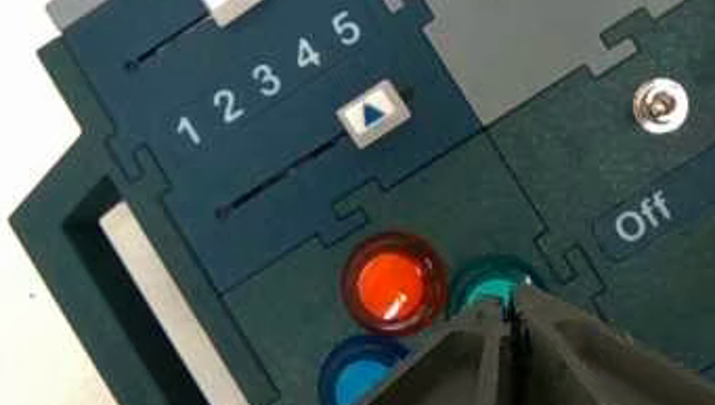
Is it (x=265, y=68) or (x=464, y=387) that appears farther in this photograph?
(x=265, y=68)

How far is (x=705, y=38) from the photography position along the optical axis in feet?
0.918

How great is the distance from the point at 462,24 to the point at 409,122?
36 millimetres

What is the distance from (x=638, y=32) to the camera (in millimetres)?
283

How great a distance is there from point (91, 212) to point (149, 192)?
26mm

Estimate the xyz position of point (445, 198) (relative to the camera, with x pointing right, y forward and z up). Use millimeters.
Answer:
(29, 294, 1)

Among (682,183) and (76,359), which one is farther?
(76,359)

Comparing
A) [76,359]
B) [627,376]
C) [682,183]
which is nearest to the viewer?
[627,376]

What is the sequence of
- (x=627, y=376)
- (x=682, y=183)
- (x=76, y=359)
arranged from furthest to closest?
(x=76, y=359) > (x=682, y=183) > (x=627, y=376)

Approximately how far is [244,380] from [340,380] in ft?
0.112

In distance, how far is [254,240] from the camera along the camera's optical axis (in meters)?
0.304

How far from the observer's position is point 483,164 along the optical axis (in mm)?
292

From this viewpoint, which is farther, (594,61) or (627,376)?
(594,61)

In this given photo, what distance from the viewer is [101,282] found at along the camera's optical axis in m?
0.316

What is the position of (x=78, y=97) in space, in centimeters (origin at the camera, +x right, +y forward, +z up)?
(-9.2, 31.1, 3.5)

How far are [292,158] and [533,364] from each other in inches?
7.63

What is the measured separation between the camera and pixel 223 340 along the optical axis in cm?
30.8

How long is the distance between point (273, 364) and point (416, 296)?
54mm

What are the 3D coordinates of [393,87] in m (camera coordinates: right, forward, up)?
(0.012, 0.296, 0.038)

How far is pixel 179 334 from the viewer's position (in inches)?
13.56

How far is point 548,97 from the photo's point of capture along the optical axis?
0.288 meters

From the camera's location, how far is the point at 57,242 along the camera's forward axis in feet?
1.034

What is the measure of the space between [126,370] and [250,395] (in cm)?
4.2
